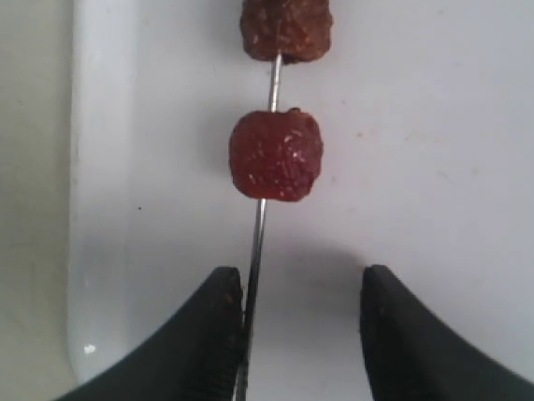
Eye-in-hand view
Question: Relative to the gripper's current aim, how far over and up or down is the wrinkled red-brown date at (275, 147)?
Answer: left: 0.3 inches / up: 1.7 inches

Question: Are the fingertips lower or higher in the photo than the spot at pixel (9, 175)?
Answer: lower

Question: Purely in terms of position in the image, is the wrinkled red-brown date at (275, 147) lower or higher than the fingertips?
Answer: higher

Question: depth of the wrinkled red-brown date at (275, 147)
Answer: 3.9 inches

